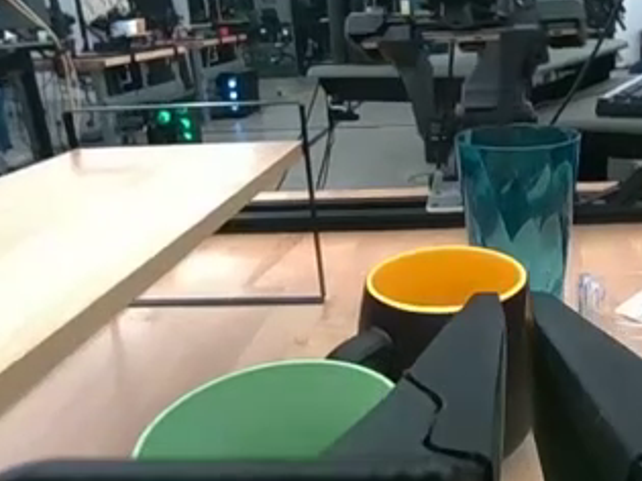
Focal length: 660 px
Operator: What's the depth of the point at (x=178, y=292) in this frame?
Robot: Roughly 66.6 cm.
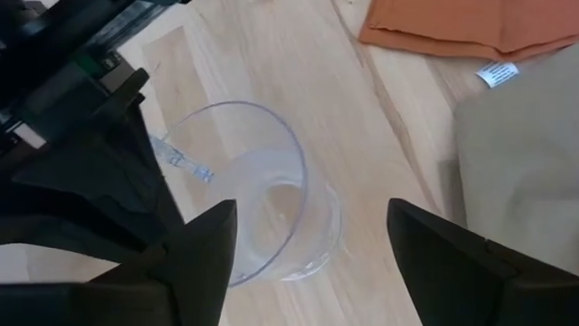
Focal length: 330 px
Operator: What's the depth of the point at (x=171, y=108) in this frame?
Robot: Roughly 31.1 cm.
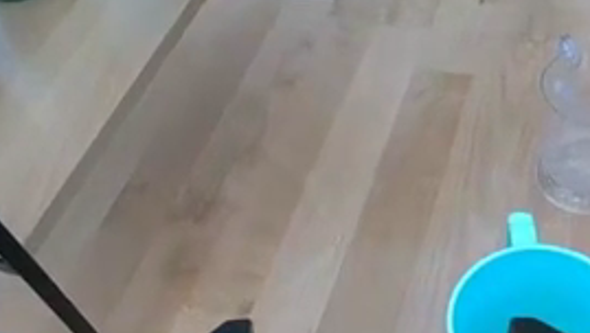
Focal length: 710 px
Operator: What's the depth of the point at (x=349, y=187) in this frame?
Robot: Roughly 51.0 cm.
